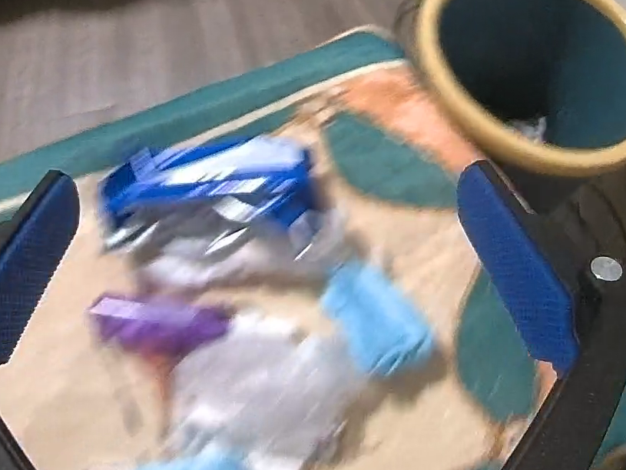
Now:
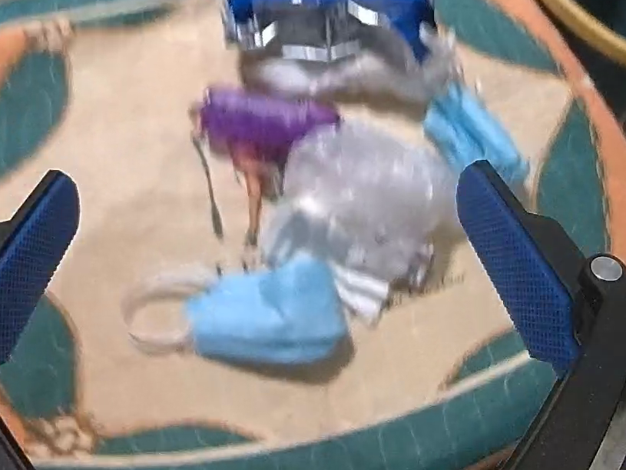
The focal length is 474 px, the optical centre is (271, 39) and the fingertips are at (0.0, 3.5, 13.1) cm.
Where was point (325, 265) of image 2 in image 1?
[232, 457]
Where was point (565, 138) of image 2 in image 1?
[484, 283]
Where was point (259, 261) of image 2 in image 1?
[172, 453]
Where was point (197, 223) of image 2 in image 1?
[111, 423]
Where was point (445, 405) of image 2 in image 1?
out of view
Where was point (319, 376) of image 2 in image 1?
out of view
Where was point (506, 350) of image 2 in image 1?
out of view
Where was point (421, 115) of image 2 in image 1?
[320, 291]
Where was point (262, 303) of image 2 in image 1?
out of view
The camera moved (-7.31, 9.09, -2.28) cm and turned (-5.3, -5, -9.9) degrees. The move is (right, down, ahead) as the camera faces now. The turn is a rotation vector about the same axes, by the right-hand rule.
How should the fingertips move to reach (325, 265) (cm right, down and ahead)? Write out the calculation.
Match in image 1: (232, 457)
Lens distortion: too large to triangulate
Estimated depth ≈ 23.9 cm
Right of the camera ≈ 3.0 cm
Down from the camera ≈ 12.4 cm
From the fingertips = (right, down, depth) - fingertips = (3.0, 12.4, 23.9) - (0.0, 3.5, 13.1) = (3.0, 8.9, 10.8) cm
Is that point where the fingertips would close? no
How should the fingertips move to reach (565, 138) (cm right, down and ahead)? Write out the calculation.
Match in image 1: (484, 283)
Lens distortion: too large to triangulate
Estimated depth ≈ 28.8 cm
Right of the camera ≈ 21.2 cm
Down from the camera ≈ 7.1 cm
From the fingertips = (right, down, depth) - fingertips = (21.2, 7.1, 28.8) - (0.0, 3.5, 13.1) = (21.2, 3.6, 15.7) cm
Is that point where the fingertips would close? no
